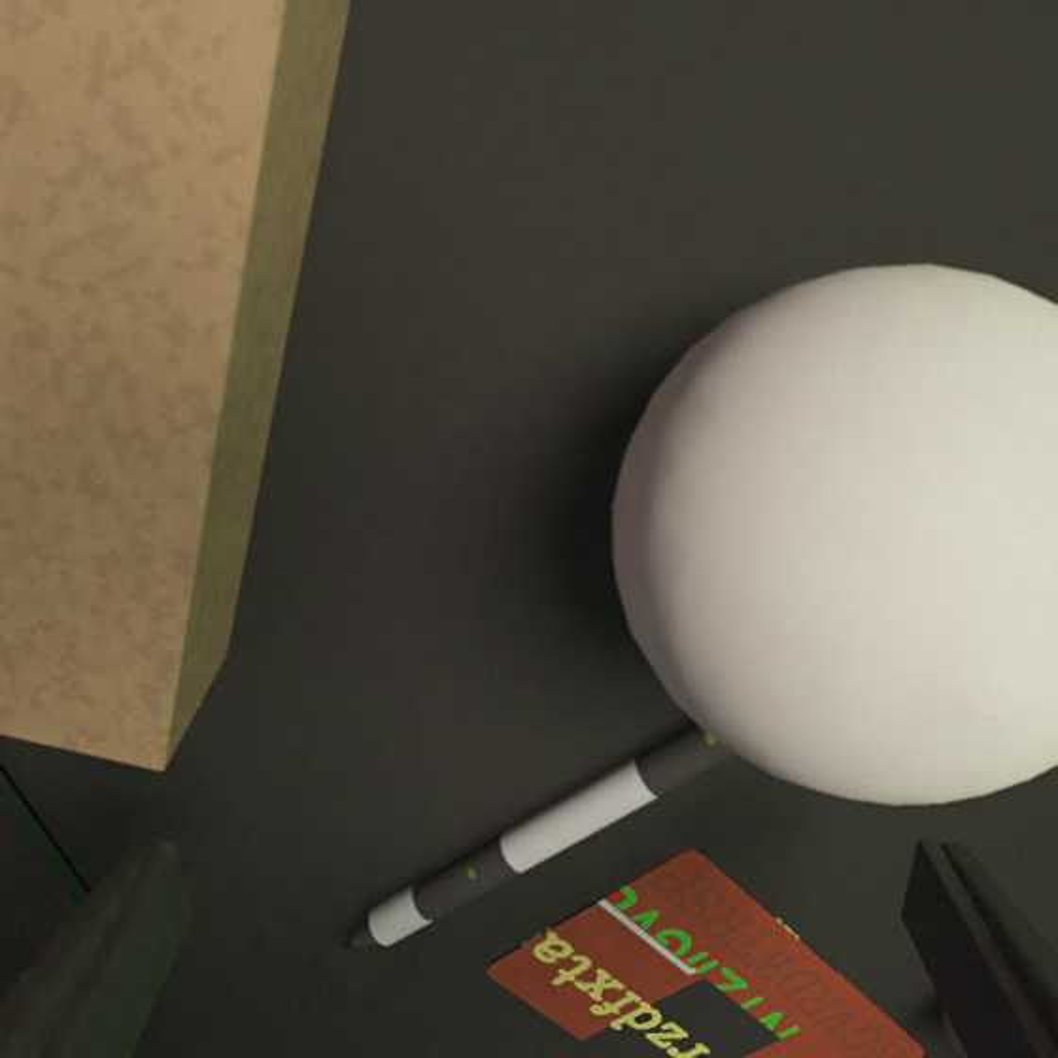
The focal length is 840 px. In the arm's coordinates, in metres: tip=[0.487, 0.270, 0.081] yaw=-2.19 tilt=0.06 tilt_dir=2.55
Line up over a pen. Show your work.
Pen: at (543, 834)
Where the gripper would land: (542, 721)
Offset right in the image ≈ 0.000 m
Offset up in the image ≈ -0.019 m
Image right, in the arm's axes = (cos(yaw), sin(yaw)) = (cos(-2.19), sin(-2.19)) = (-0.580, -0.814)
Image up, in the arm's axes = (-sin(yaw), cos(yaw)) = (0.814, -0.580)
Move = offset right × image right + offset up × image up = 0.000 × (-0.580, -0.814) + (-0.019) × (0.814, -0.580) = (-0.015, 0.011) m
Goal = tip + move = (0.487, 0.270) + (-0.015, 0.011) = (0.472, 0.281) m
Length of the move = √((-0.015)² + 0.011²) = 0.019 m
Lined up before moving (within 0.02 m)? 0.019 < 0.02, so yes
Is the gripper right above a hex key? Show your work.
Hex key: at (40, 845)
Where the gripper would land: (542, 721)
Offset right in the image ≈ -0.091 m
Offset up in the image ≈ -0.024 m
Image right, in the arm's axes = (cos(yaw), sin(yaw)) = (cos(-2.19), sin(-2.19)) = (-0.580, -0.814)
Image up, in the arm's axes = (-sin(yaw), cos(yaw)) = (0.814, -0.580)
Move = offset right × image right + offset up × image up = -0.091 × (-0.580, -0.814) + (-0.024) × (0.814, -0.580) = (0.033, 0.088) m
Goal = tip + move = (0.487, 0.270) + (0.033, 0.088) = (0.520, 0.358) m
Length of the move = √(0.033² + 0.088²) = 0.094 m
Lined up (within 0.02 m)? 0.094 ≥ 0.02, so no
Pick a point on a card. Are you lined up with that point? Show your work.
Card: at (694, 975)
Where the gripper would land: (542, 721)
Offset right in the image ≈ 0.030 m
Offset up in the image ≈ -0.067 m
Image right, in the arm's axes = (cos(yaw), sin(yaw)) = (cos(-2.19), sin(-2.19)) = (-0.580, -0.814)
Image up, in the arm's axes = (-sin(yaw), cos(yaw)) = (0.814, -0.580)
Move = offset right × image right + offset up × image up = 0.030 × (-0.580, -0.814) + (-0.067) × (0.814, -0.580) = (-0.072, 0.014) m
Goal = tip + move = (0.487, 0.270) + (-0.072, 0.014) = (0.415, 0.284) m
Length of the move = √((-0.072)² + 0.014²) = 0.073 m
Lined up (within 0.02 m)? 0.073 ≥ 0.02, so no
